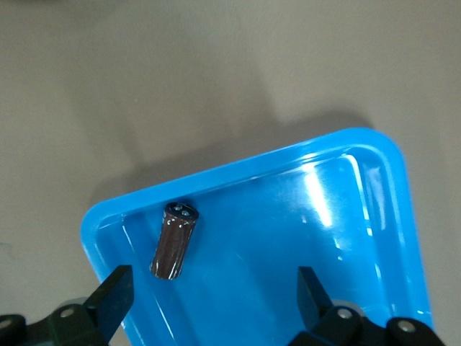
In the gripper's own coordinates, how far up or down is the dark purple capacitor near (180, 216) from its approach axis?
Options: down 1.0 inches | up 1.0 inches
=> up 1.0 inches
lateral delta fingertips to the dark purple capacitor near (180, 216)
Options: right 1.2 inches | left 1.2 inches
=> left 1.2 inches
